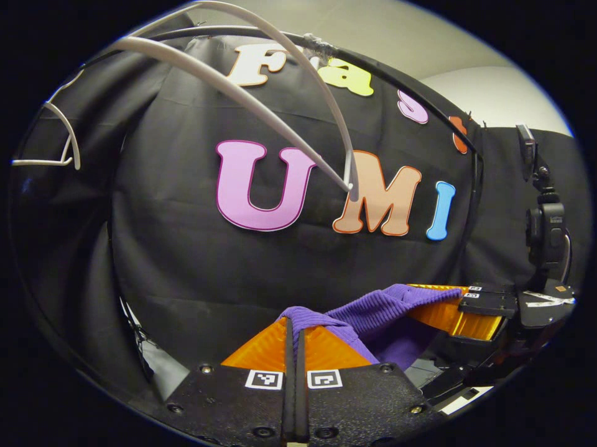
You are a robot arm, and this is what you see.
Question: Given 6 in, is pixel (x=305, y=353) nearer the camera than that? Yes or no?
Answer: yes

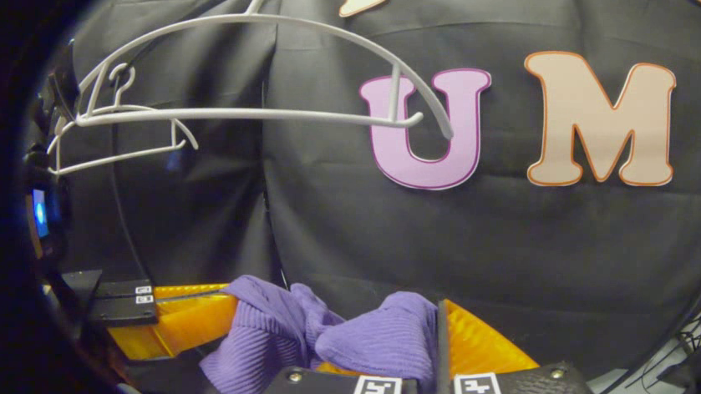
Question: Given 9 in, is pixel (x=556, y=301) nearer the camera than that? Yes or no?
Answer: no

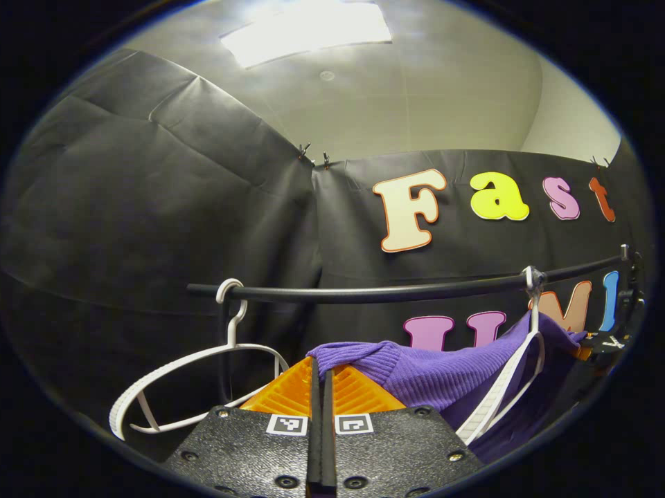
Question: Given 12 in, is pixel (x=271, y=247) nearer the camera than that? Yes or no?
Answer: no

